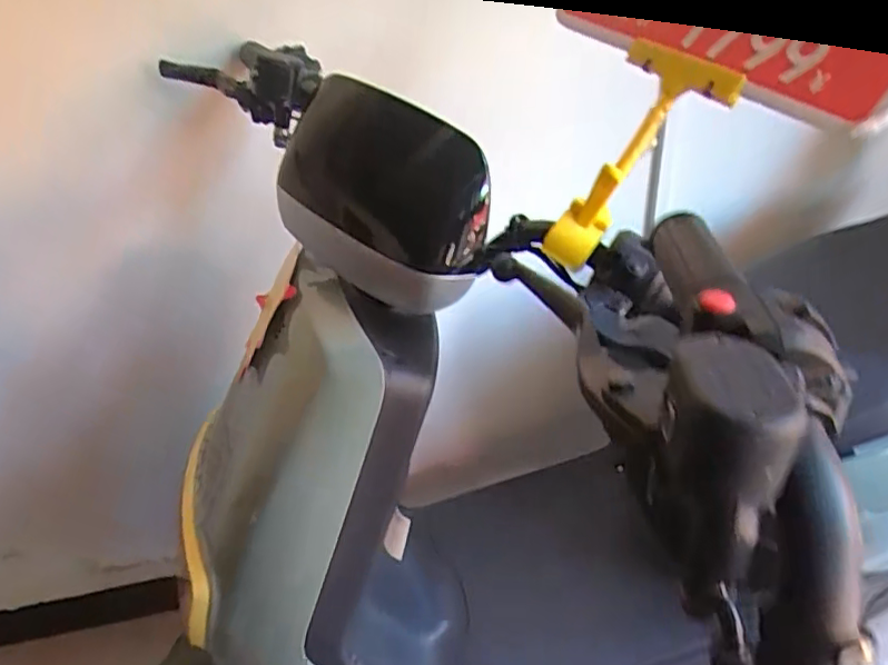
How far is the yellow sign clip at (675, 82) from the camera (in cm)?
53.1
